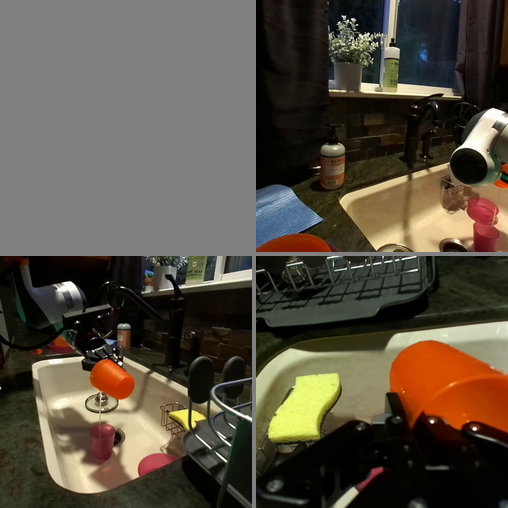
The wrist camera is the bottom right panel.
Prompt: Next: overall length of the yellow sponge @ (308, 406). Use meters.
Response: 0.128

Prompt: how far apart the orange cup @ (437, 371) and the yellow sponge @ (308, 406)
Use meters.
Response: 0.225

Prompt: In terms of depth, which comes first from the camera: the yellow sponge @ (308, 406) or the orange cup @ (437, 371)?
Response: orange cup

